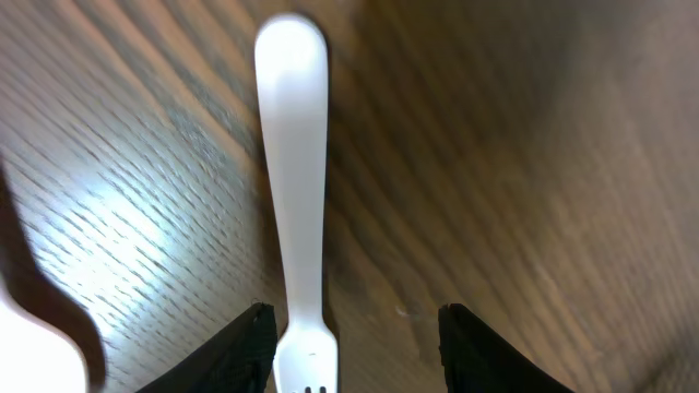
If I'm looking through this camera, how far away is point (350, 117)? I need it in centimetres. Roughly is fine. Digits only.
13
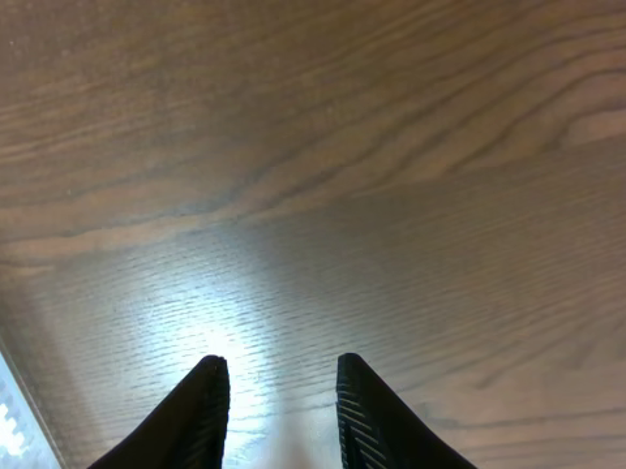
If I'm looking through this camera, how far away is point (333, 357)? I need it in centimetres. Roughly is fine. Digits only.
33
